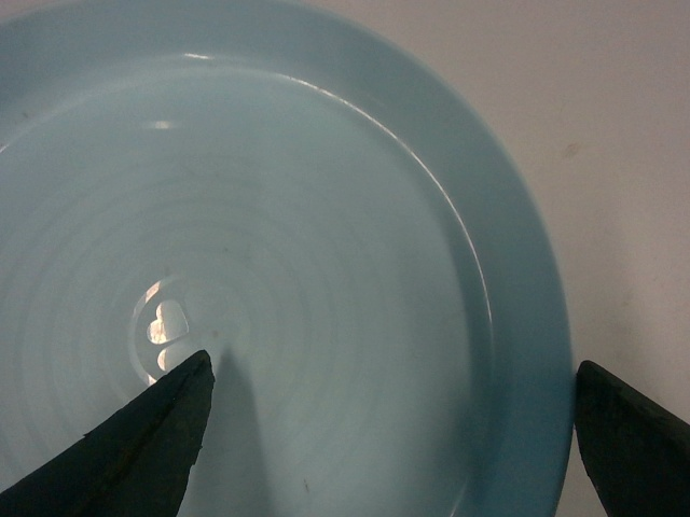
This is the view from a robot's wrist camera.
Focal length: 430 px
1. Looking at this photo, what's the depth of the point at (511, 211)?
10.9 centimetres
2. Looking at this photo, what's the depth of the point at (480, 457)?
10.5 centimetres
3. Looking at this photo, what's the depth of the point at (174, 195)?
11.9 centimetres
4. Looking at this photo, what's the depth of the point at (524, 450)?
10.0 centimetres
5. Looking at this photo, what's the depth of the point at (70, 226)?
11.4 centimetres
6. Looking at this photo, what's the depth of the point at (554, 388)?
9.7 centimetres
